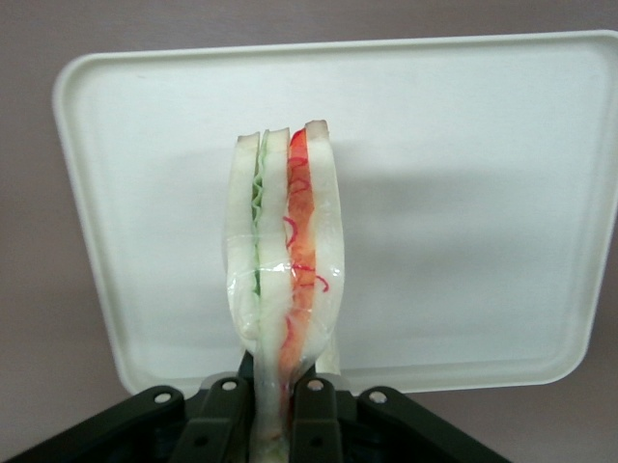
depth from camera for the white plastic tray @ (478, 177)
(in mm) 265 millimeters or so.
